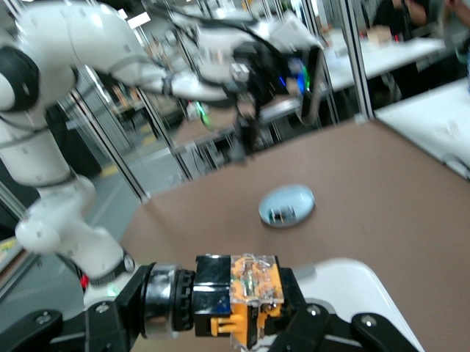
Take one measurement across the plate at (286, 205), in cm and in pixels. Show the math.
Physical span ≈ 18.2 cm
Edge pixels: (260, 215), (314, 197)
Span in pixels = √((314 − 260)² + (215 − 197)²) = 57 px
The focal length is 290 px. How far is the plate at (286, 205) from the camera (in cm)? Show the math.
Distance = focal length × physical span / span in pixels = 290 × 18.2 / 57 = 92.6 cm
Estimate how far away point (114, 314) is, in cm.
11.0
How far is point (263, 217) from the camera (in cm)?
92.0
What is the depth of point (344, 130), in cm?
124.9
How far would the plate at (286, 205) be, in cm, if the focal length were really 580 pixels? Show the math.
Distance = focal length × physical span / span in pixels = 580 × 18.2 / 57 = 185.2 cm
